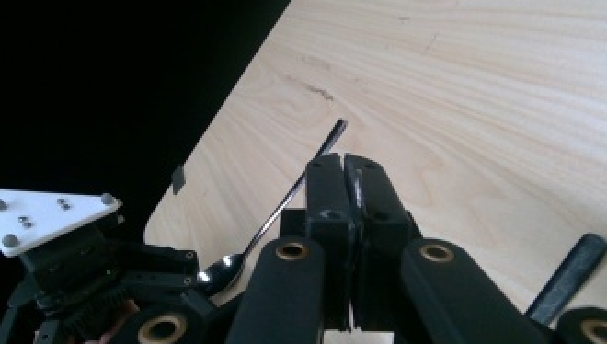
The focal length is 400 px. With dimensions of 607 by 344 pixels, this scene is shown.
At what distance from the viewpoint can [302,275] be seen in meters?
0.07

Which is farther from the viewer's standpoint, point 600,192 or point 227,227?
point 227,227

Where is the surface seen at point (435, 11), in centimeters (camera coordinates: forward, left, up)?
(28.1, -9.4, 11.4)

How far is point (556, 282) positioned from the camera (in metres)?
0.16

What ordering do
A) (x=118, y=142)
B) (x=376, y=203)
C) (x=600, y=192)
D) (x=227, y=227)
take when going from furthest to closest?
1. (x=118, y=142)
2. (x=227, y=227)
3. (x=600, y=192)
4. (x=376, y=203)

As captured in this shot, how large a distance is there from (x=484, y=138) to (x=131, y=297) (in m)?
0.24

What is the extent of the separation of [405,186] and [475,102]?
6.2 centimetres

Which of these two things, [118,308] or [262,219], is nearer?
[118,308]

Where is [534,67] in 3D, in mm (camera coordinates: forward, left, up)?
(206, -120, 55)

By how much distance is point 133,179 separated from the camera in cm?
106.4

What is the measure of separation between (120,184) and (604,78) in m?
1.08

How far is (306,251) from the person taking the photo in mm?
72

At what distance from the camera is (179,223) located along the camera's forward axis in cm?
44.0

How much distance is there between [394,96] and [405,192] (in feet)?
0.25

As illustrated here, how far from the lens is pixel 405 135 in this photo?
0.25m

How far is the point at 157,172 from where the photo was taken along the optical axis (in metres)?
1.08

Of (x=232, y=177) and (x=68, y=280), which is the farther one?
(x=232, y=177)

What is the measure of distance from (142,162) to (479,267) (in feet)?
3.59

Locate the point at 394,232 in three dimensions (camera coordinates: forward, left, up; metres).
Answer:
(0.077, -0.017, -0.012)

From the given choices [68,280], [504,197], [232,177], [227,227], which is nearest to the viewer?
[504,197]

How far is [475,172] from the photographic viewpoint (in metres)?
0.21

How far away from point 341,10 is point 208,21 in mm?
716

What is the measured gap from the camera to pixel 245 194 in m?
0.36
